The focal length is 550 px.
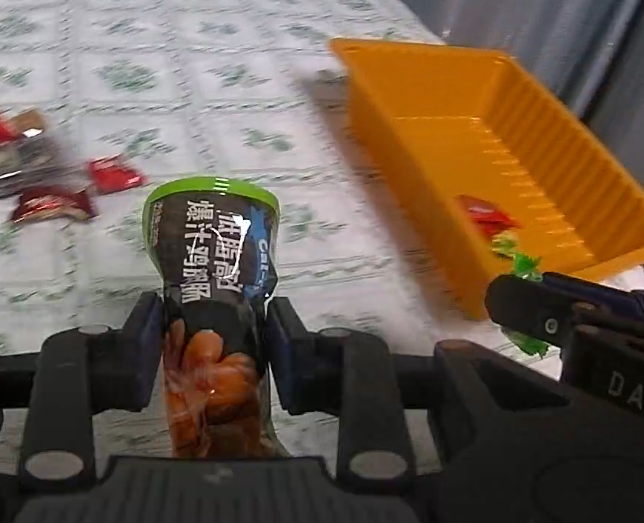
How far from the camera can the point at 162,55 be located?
452 mm

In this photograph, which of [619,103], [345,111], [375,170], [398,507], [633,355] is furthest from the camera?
[619,103]

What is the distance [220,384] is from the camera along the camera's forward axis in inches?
5.18

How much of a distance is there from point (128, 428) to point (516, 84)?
45.3 centimetres

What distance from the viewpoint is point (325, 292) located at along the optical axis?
0.338 metres

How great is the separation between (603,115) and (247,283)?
4.683ft

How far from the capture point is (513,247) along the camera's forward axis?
401 millimetres

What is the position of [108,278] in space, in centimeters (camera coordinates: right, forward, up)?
(-11.9, 29.6, -1.1)

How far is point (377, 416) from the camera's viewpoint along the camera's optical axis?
7.9 centimetres

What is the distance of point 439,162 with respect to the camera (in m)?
0.466

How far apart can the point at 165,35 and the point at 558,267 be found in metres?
0.407

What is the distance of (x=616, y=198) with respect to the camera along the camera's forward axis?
1.373 ft

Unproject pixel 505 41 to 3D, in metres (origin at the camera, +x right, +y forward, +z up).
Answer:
(0.490, 1.291, 0.534)

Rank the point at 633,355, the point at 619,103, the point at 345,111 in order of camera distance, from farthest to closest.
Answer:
1. the point at 619,103
2. the point at 345,111
3. the point at 633,355

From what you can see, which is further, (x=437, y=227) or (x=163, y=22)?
(x=163, y=22)

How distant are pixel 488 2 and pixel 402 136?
1067 millimetres

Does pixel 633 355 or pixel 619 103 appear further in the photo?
pixel 619 103

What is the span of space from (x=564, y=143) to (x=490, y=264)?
0.753 feet

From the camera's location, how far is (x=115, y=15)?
479mm

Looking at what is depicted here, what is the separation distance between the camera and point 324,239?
0.367 meters

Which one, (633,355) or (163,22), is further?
(163,22)

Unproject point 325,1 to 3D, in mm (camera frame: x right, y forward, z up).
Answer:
(13, 629, 314)

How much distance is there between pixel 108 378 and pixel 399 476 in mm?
57
